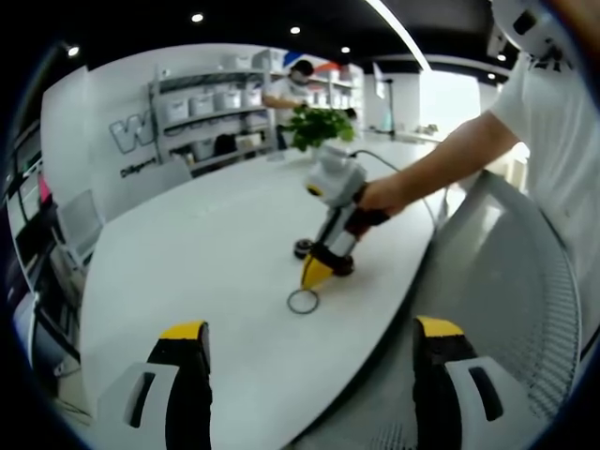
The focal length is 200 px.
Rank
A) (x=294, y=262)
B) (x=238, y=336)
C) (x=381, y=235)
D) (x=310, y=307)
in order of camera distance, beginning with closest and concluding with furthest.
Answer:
(x=238, y=336)
(x=310, y=307)
(x=294, y=262)
(x=381, y=235)

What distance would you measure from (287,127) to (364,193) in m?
0.819

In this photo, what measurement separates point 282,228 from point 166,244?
31.6cm

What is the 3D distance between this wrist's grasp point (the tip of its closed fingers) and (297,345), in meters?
0.123

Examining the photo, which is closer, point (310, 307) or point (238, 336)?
point (238, 336)

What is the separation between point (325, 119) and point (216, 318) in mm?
888

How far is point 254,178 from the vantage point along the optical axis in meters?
0.838

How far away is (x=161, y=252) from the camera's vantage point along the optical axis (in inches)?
15.70

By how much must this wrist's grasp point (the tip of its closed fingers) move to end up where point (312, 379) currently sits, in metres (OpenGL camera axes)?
(0.003, -0.101, -0.055)

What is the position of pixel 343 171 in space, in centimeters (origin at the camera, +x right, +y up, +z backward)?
(4.7, 7.4, -24.0)

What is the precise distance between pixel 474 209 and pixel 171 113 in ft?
7.589

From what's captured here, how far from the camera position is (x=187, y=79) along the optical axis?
1433 millimetres

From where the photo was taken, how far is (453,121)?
11.217 ft

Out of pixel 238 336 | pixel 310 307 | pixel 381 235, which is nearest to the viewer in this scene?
pixel 238 336

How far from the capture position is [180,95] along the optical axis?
173.4cm

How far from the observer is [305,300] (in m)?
0.270

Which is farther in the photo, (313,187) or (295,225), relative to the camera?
(295,225)

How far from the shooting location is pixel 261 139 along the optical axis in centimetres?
271.4

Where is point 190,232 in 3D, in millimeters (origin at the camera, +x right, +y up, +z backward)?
(-308, -8, -469)

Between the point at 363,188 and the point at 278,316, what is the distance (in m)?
0.206

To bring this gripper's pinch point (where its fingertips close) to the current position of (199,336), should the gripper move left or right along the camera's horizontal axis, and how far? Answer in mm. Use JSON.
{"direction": "left", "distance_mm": 59}

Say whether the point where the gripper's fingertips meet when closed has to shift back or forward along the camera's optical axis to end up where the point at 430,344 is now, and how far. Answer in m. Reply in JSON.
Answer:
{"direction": "back", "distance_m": 0.045}

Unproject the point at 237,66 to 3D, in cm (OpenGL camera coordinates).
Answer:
(-82.5, 197.3, -168.7)

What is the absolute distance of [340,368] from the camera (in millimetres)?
179

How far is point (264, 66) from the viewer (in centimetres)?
189.1

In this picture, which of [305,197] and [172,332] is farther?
[305,197]

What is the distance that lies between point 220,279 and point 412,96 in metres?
5.888
